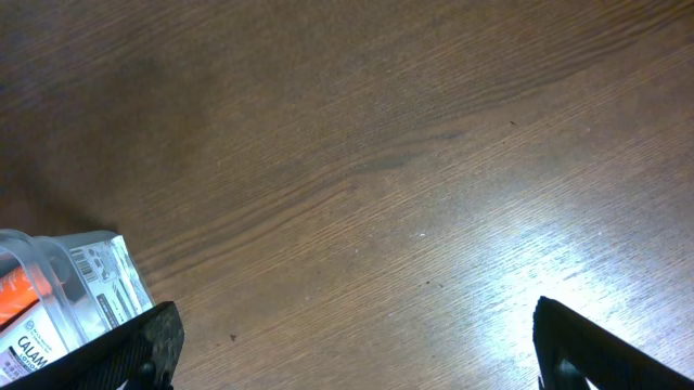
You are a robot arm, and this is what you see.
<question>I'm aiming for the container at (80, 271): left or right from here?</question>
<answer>left</answer>
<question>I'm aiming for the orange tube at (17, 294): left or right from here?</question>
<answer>left</answer>
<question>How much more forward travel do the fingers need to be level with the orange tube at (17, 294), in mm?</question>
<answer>123 millimetres</answer>
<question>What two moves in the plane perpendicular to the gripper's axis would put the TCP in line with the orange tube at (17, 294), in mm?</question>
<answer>left 233 millimetres, then down 97 millimetres</answer>
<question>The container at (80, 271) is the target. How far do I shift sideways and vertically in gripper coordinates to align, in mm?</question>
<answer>left 161 millimetres, then down 60 millimetres</answer>
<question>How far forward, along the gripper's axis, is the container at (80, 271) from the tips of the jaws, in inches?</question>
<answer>3.9 inches</answer>
